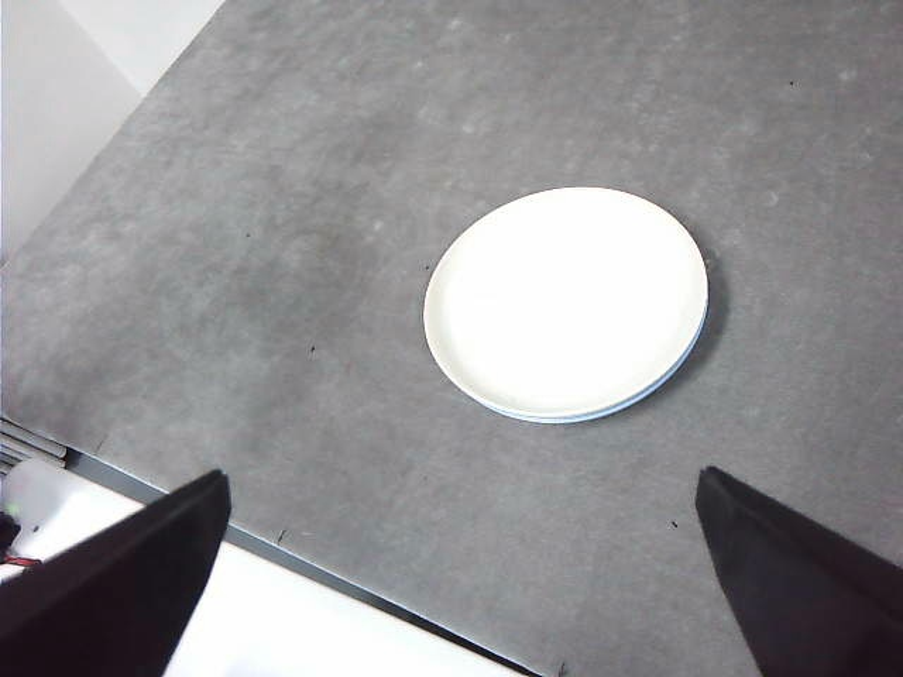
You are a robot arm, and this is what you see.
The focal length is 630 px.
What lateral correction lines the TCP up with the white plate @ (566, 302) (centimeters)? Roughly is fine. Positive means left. -8
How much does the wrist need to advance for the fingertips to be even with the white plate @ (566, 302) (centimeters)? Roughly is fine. 36
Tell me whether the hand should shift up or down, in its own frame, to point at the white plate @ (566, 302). down
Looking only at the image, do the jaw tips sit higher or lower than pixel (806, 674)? higher
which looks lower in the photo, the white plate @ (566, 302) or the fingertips the fingertips
